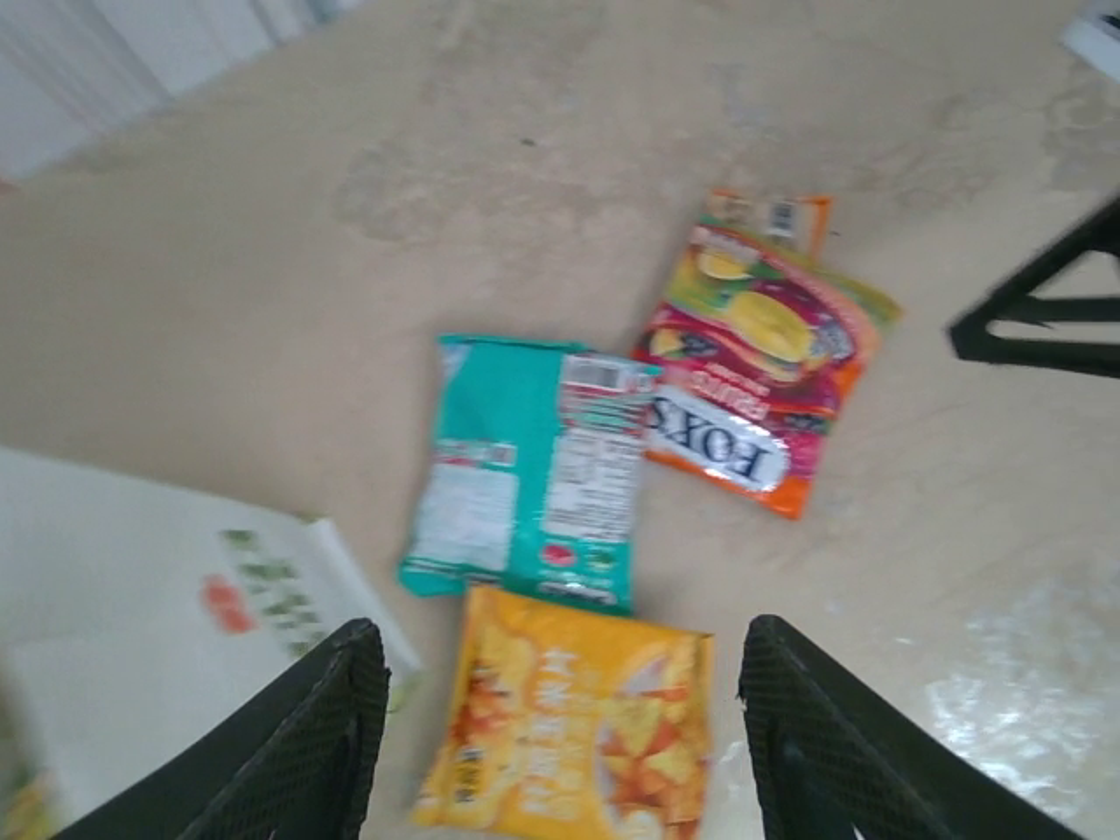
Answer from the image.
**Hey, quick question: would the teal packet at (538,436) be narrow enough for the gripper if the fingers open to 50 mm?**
No.

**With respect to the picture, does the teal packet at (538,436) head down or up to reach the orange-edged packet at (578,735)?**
Down.

